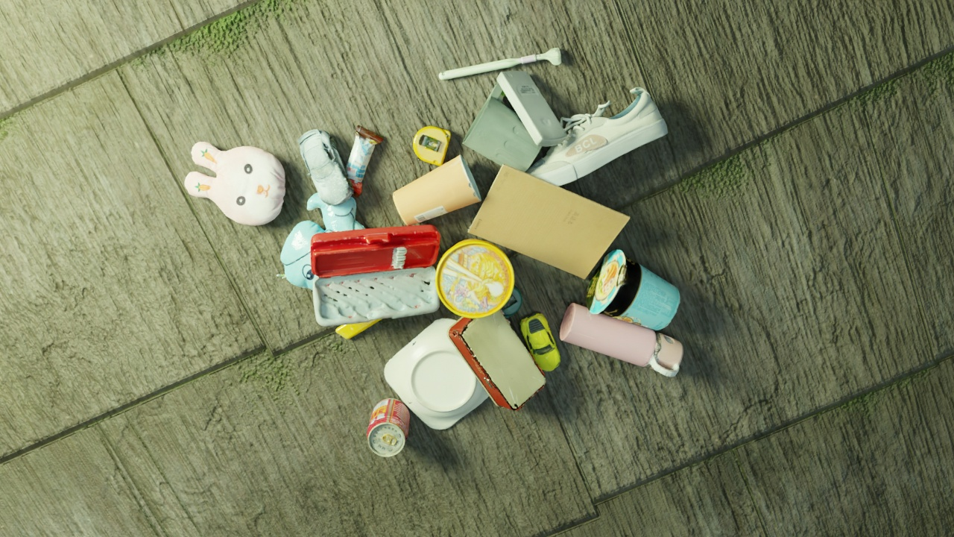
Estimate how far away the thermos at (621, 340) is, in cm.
112.3
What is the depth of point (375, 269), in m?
1.038
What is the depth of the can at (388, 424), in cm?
113.2
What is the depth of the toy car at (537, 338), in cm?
114.5
